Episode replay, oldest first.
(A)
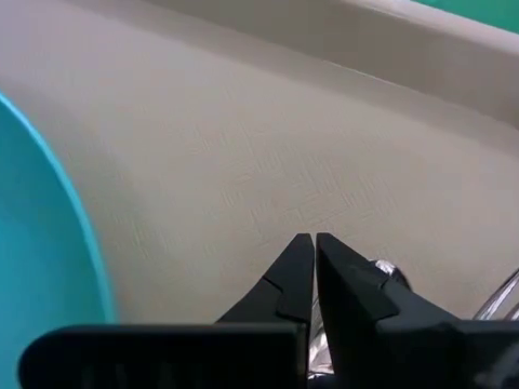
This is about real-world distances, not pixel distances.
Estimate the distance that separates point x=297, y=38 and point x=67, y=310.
13.3 cm.
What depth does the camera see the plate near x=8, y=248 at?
13.8 cm.
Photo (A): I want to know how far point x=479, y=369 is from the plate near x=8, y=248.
15.5 cm.
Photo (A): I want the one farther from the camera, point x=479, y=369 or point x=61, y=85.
Point x=61, y=85.
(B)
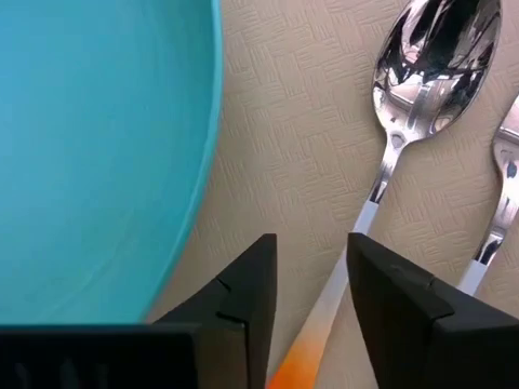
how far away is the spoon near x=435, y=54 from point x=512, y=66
3.0 cm.
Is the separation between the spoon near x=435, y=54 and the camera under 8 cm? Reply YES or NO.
NO.
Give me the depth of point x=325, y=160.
13.0 cm.
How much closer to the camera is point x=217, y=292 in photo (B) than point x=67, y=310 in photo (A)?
5.9 cm.
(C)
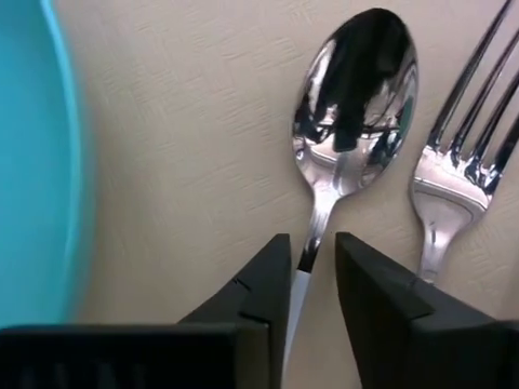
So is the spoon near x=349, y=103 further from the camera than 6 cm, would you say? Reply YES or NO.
YES.
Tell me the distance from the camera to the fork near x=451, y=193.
10.4 cm.
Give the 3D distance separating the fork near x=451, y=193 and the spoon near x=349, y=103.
4.2 cm.
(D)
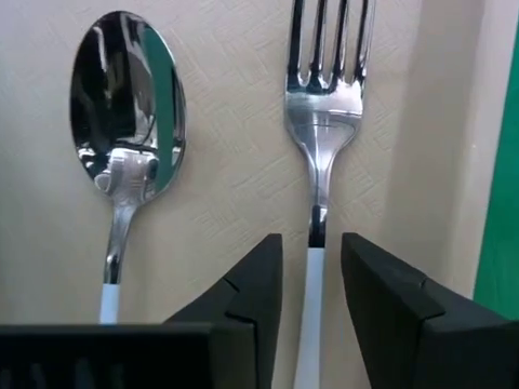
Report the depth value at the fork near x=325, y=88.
11.0 cm.
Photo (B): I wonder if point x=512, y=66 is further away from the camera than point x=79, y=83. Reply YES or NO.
NO.
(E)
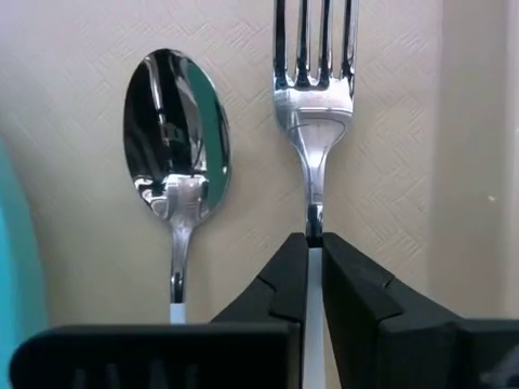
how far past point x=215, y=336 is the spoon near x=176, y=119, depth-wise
7.9 cm.
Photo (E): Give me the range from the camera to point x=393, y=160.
11.8 cm.
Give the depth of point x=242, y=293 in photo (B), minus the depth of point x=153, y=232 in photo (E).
-6.5 cm.
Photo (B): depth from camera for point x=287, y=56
13.4 cm.
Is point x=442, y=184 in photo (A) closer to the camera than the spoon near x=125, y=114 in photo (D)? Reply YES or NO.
NO.
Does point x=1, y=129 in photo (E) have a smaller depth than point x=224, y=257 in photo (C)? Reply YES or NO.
NO.
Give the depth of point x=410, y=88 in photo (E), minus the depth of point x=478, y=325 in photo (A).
8.1 cm.
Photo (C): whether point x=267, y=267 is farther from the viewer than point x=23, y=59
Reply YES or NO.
NO.
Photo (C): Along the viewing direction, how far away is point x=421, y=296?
6.5 cm.
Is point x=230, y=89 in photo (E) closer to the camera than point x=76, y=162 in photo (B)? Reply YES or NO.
YES.
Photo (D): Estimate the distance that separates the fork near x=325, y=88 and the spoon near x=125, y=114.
6.2 cm.
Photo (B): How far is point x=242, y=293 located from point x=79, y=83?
12.3 cm.
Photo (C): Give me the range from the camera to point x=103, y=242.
12.6 cm.
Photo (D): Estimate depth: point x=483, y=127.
11.3 cm.
